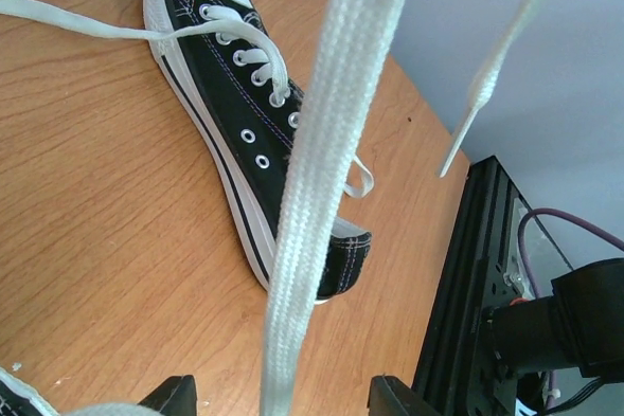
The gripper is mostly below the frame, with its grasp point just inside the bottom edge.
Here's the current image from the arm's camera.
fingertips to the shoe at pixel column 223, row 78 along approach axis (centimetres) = 19.7
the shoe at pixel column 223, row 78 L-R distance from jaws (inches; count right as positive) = -1.4
